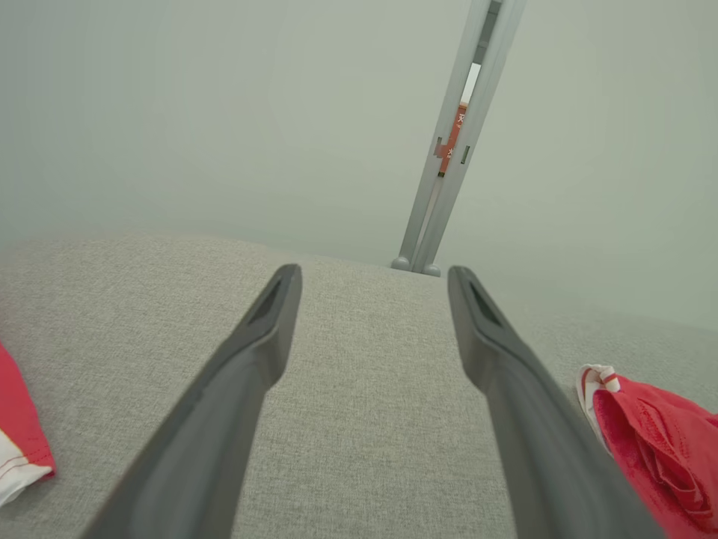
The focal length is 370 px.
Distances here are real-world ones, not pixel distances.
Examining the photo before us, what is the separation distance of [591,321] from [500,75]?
1.457ft

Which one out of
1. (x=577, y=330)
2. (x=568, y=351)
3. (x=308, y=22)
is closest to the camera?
(x=568, y=351)

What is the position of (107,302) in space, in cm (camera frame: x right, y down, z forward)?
(-21.0, 2.7, 30.4)

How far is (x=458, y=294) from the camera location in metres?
0.099

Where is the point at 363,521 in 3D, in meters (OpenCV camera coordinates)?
(0.002, 0.137, 0.199)

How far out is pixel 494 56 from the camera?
0.615 meters

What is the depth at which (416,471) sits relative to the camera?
8.99 inches

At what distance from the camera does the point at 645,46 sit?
1.997ft

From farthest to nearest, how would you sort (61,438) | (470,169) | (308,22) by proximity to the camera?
(470,169) → (308,22) → (61,438)

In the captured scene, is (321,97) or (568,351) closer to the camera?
(568,351)

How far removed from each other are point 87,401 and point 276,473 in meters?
0.126

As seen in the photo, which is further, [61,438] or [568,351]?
[568,351]

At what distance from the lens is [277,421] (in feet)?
0.784

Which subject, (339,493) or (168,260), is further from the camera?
(168,260)

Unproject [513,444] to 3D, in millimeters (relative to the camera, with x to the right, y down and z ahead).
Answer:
(28, 32, 66)

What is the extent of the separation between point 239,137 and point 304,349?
1.706 ft

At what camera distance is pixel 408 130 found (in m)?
0.680

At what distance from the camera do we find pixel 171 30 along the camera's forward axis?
0.586 m

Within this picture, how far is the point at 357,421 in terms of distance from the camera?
25.1 centimetres

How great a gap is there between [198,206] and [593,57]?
0.788 meters

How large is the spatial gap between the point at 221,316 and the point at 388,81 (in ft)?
1.717

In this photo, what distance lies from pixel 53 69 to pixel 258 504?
2.576 feet

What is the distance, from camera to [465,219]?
758 mm
